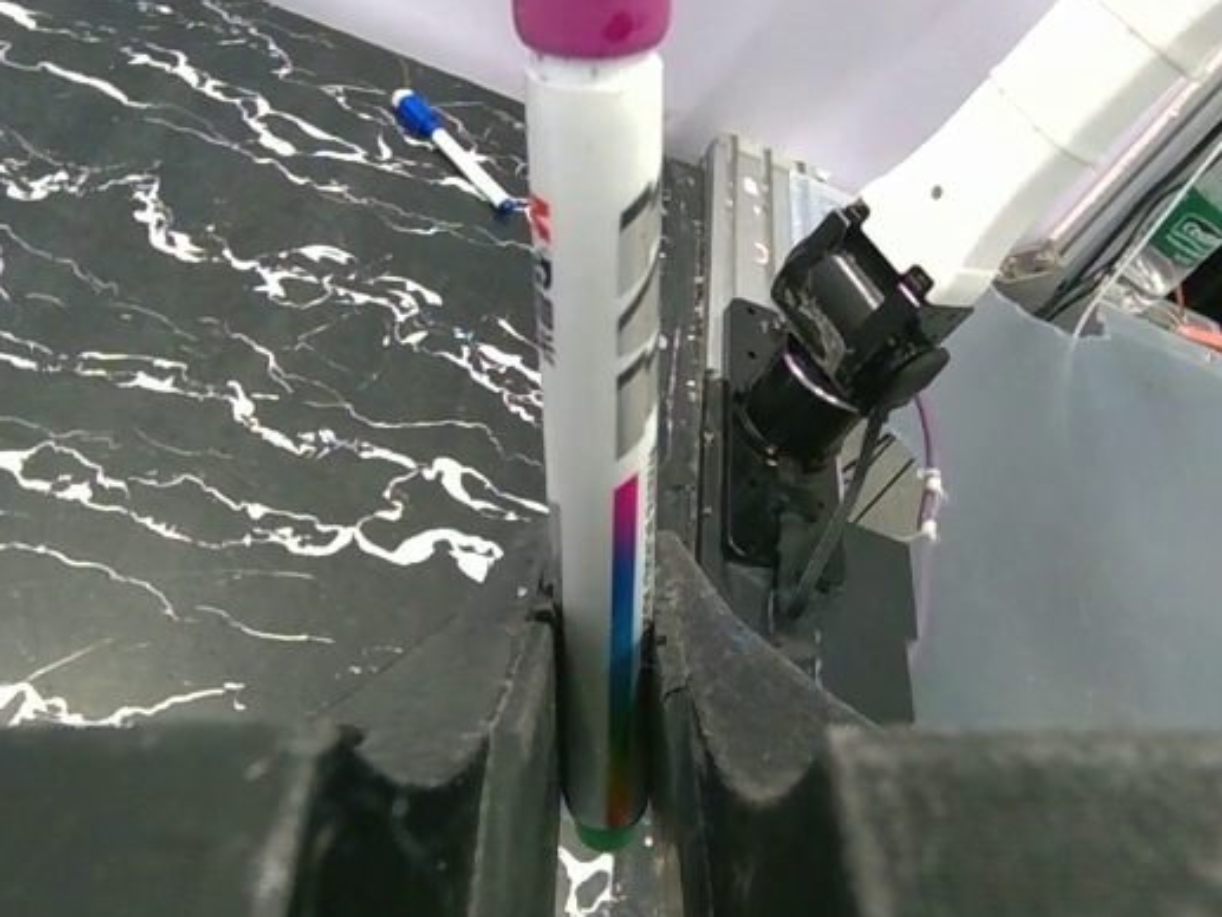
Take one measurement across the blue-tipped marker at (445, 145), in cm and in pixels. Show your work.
Actual size ≈ 10.8 cm
Edges: (394, 94), (511, 211)
Size in pixels = √((511 - 394)² + (211 - 94)²) = 165 px
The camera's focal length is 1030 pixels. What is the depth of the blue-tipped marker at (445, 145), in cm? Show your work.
Depth = focal length × actual size / size in pixels = 1030 × 10.8 / 165 = 67.4 cm
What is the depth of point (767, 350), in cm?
62.4
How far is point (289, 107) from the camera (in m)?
0.612
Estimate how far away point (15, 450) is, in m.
0.410
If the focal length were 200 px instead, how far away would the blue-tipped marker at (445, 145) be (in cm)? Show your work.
Depth = focal length × actual size / size in pixels = 200 × 10.8 / 165 = 13.1 cm
